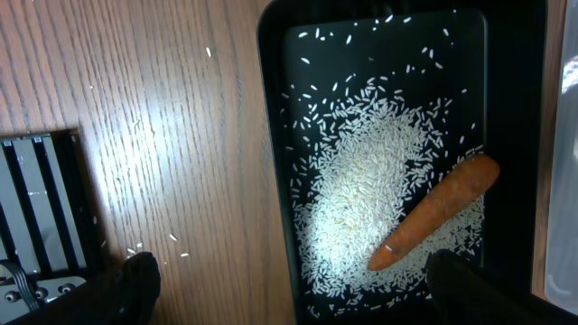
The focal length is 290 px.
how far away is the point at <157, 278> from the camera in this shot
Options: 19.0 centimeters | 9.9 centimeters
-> 9.9 centimeters
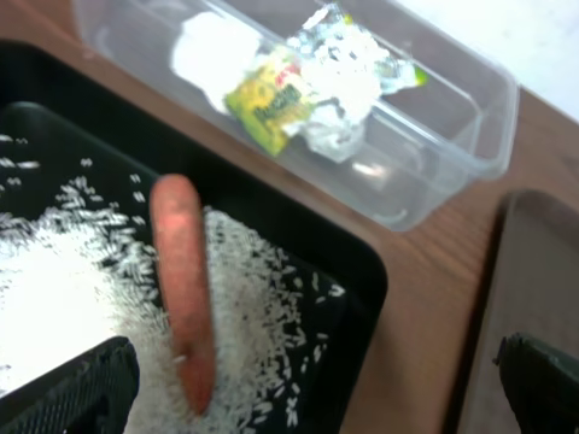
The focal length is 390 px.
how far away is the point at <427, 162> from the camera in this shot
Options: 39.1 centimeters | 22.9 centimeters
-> 22.9 centimeters
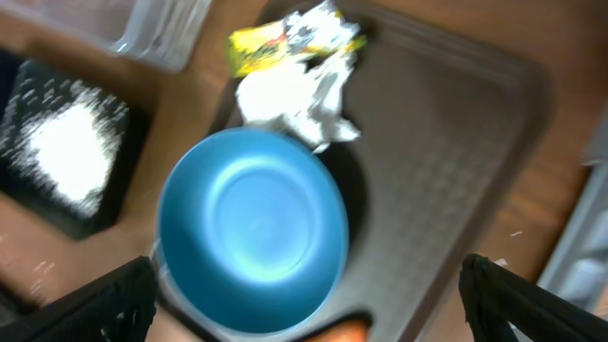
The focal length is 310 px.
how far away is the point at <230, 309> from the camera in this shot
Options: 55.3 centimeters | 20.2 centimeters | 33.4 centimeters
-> 33.4 centimeters
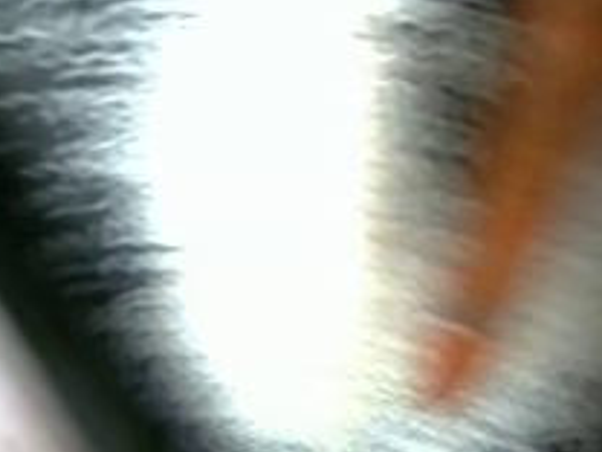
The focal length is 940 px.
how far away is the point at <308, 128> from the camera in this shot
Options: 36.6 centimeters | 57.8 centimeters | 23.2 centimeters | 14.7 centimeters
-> 23.2 centimeters
